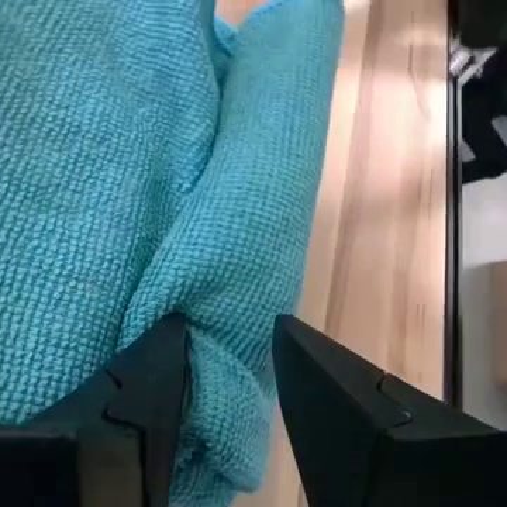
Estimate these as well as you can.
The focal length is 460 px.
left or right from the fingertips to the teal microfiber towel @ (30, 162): left
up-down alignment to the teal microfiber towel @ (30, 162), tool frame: up 0.040 m
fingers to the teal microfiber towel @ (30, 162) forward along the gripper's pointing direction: 1 centimeter
